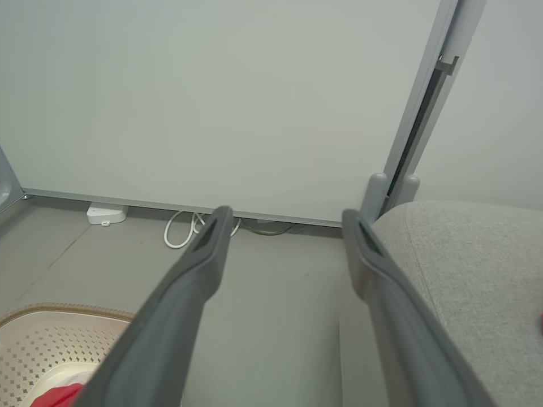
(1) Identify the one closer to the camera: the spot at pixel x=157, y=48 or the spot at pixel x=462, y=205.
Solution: The spot at pixel x=462, y=205
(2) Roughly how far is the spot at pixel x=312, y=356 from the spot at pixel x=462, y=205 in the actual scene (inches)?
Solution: 15.2in
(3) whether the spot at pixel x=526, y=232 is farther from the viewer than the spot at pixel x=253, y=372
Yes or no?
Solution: No
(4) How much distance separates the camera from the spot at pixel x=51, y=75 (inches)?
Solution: 22.4in
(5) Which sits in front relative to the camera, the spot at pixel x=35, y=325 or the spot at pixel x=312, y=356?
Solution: The spot at pixel x=35, y=325
